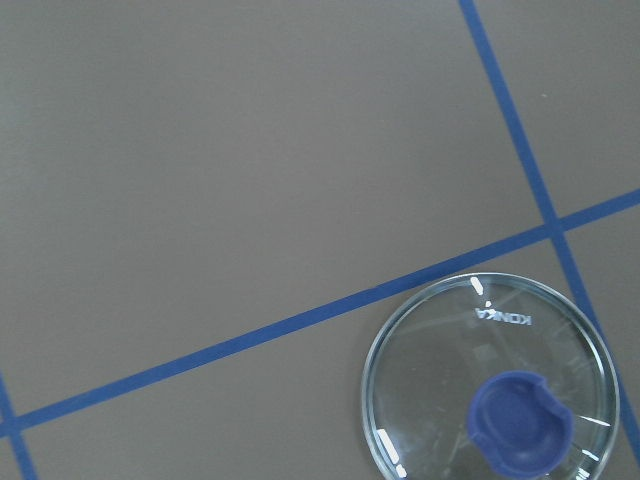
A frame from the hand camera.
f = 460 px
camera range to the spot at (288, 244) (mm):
325
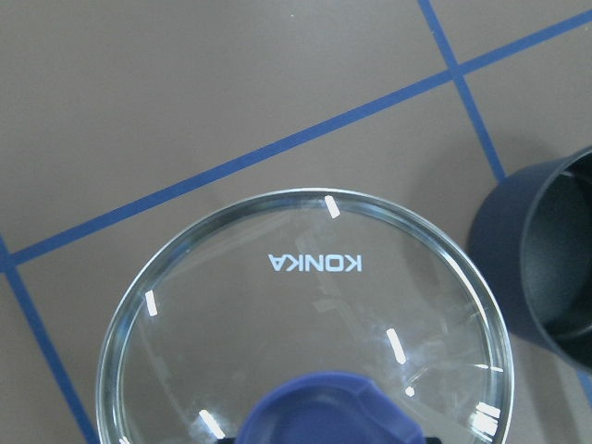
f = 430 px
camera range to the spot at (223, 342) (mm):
258
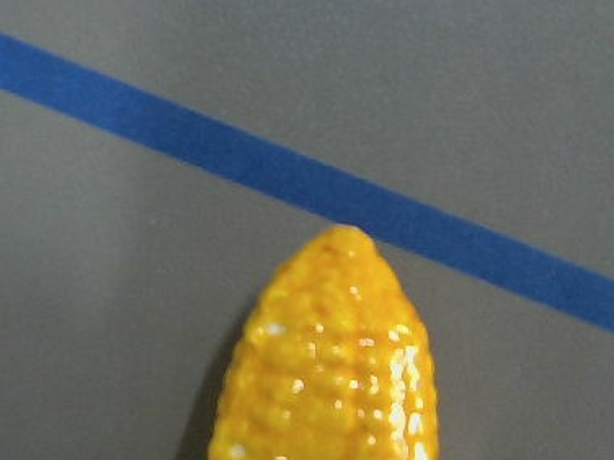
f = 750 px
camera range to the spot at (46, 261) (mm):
144
